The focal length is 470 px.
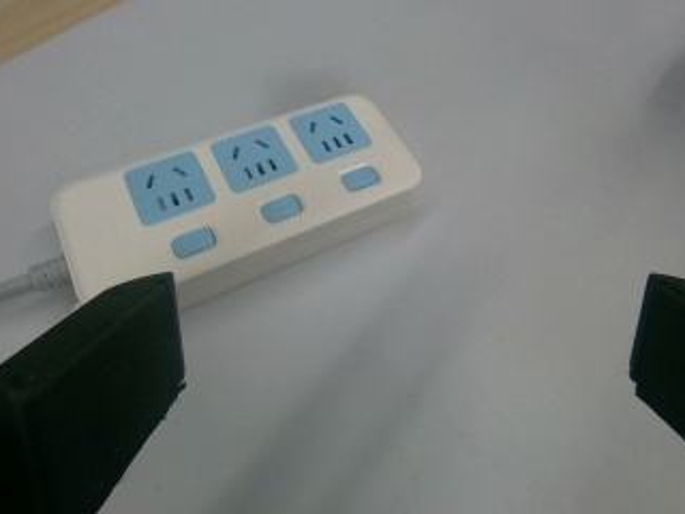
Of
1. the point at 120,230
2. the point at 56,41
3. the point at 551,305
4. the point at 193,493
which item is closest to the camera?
the point at 193,493

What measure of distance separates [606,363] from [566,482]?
0.06 m

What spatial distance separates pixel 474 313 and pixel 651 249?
11.8 centimetres

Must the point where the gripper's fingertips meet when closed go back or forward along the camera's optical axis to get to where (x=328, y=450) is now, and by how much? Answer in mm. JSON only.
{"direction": "forward", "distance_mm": 85}

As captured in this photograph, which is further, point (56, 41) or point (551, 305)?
point (56, 41)

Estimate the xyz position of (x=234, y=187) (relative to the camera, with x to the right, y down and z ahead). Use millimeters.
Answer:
(-51, -33, 222)

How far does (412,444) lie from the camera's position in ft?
0.66

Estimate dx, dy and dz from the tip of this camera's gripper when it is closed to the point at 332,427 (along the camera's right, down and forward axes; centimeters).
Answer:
(-1.9, 6.7, 9.0)

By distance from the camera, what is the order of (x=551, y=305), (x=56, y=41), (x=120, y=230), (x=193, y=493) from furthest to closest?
(x=56, y=41) > (x=551, y=305) > (x=120, y=230) > (x=193, y=493)

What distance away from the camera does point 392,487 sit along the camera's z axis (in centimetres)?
19.2

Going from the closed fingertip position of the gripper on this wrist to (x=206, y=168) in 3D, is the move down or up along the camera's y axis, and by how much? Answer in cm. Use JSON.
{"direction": "up", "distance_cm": 5.0}

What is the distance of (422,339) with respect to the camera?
0.735ft

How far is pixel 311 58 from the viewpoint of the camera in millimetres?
314

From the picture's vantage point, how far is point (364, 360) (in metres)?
0.22

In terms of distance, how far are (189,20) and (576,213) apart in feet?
0.94

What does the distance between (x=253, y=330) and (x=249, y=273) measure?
0.090 ft

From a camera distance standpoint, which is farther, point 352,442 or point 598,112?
point 598,112

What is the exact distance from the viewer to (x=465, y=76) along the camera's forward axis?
0.32 meters

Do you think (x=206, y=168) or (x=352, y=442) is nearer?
(x=352, y=442)

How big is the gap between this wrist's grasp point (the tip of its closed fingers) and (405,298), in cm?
12.3

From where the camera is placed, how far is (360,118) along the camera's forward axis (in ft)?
0.82

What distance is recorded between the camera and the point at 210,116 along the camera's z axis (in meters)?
0.28

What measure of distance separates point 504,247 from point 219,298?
0.15m

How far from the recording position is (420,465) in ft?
0.65

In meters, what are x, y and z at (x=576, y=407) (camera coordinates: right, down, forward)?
(0.110, 0.071, 0.212)

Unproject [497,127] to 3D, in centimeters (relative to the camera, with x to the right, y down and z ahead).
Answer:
(10.0, -8.3, 29.5)

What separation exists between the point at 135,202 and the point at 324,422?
0.13 metres
